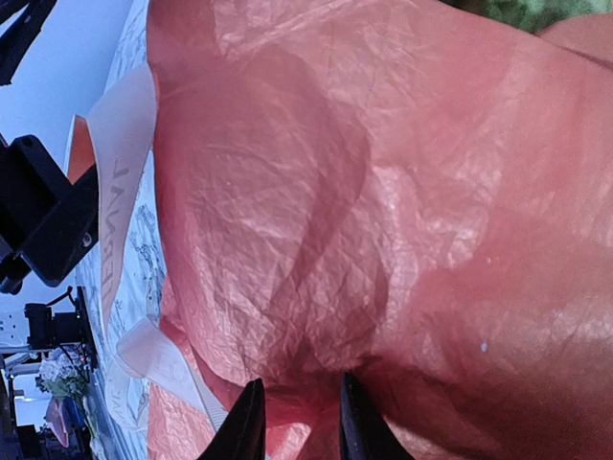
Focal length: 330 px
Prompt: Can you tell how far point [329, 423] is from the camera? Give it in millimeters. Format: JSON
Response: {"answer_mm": 95}

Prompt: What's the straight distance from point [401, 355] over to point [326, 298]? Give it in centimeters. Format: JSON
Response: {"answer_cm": 2.6}

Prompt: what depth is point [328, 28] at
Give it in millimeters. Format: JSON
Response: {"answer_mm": 92}

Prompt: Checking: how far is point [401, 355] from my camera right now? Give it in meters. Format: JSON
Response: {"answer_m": 0.078}

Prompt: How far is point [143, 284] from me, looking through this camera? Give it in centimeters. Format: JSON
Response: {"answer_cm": 24.8}

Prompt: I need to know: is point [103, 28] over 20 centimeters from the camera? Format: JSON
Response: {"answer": true}

